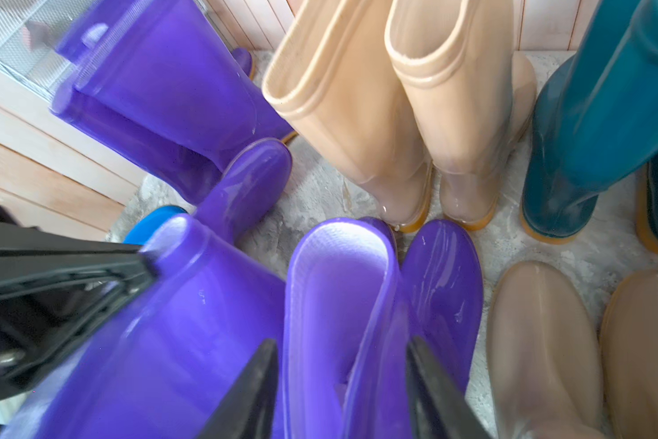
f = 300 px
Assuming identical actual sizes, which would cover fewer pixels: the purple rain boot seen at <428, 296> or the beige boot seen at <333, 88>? the purple rain boot
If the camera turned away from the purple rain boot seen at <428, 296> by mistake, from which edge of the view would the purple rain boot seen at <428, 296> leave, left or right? right
